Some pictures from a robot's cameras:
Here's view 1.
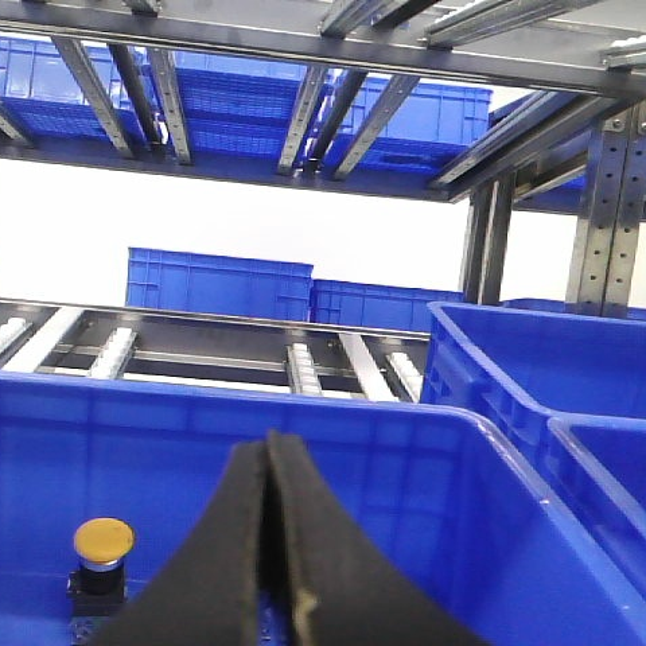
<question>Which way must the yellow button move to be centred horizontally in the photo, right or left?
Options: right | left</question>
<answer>right</answer>
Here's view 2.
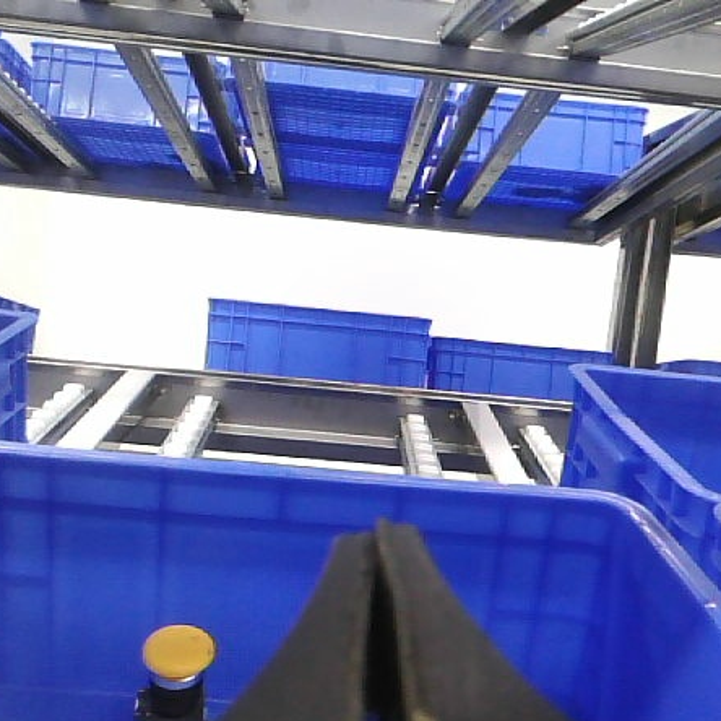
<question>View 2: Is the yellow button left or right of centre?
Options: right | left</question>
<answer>left</answer>
